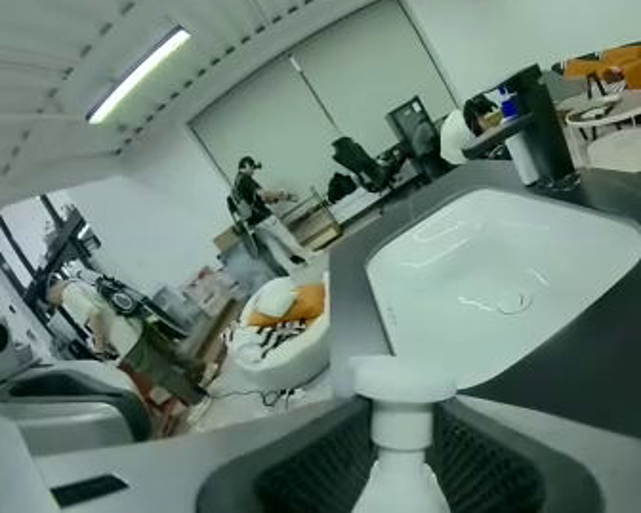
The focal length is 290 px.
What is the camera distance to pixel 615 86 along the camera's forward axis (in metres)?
1.45

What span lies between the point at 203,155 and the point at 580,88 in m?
4.45

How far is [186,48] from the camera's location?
2.91 meters

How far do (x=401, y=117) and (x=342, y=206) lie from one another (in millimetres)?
1607

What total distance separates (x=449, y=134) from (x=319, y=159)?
2138 mm

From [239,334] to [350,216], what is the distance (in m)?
2.79

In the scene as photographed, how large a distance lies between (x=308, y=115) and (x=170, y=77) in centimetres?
185.2

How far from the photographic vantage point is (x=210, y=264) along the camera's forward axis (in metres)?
4.59

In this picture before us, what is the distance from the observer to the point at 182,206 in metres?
4.34

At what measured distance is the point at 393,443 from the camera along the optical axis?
0.10 meters

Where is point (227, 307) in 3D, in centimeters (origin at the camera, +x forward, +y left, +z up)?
(417.9, 131.8, -71.5)

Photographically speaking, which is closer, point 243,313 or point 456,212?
point 456,212

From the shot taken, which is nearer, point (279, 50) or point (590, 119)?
point (590, 119)

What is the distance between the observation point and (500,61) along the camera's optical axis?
321.5cm

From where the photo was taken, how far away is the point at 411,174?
3.83 m

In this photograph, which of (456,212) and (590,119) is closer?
(456,212)

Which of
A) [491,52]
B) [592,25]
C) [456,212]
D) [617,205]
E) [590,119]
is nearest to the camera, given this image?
[617,205]

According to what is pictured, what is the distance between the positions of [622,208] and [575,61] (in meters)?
3.74

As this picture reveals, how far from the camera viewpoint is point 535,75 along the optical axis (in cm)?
28.3

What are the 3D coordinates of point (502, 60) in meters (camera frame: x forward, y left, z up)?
(3.197, -2.492, 2.977)

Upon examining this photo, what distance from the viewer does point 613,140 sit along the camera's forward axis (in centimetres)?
123.5

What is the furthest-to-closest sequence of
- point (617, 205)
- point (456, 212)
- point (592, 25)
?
point (592, 25) > point (456, 212) > point (617, 205)

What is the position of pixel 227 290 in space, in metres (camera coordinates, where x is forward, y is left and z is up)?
(4.315, 1.351, -0.490)
